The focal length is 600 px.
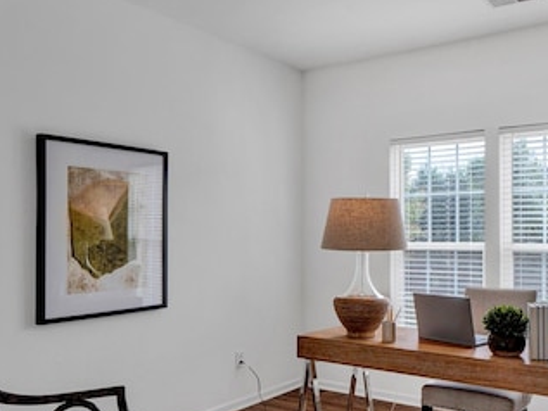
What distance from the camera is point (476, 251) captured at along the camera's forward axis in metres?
4.03

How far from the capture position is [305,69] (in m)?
4.99

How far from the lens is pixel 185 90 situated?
4078 mm

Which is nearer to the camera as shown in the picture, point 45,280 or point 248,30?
point 45,280

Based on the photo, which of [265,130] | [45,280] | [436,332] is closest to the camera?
[436,332]

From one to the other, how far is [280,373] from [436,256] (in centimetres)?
155

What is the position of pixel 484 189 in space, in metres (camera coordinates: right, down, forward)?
(1.46, -0.11, 3.97)

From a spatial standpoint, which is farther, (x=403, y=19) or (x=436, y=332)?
(x=403, y=19)

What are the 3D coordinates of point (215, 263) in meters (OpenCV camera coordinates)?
(-0.39, 0.40, 4.27)

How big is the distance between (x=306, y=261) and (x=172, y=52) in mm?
1964

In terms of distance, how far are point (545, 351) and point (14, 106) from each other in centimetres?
277

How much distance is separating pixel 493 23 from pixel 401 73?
85 cm

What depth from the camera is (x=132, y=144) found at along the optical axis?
3759 millimetres

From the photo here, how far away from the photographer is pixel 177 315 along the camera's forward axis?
399 centimetres

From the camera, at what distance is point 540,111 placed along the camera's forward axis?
368 cm

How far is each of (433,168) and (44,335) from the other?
2705 mm

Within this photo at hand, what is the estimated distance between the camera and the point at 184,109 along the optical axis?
4064 mm

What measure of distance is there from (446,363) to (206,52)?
271 cm

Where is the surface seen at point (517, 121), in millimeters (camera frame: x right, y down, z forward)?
(1614, -558, 3780)

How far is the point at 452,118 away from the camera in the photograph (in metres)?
4.11

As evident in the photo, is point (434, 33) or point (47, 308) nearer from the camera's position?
point (47, 308)

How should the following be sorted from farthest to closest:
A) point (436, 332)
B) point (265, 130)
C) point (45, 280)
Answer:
point (265, 130)
point (45, 280)
point (436, 332)

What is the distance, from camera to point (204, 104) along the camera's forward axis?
4.21 meters
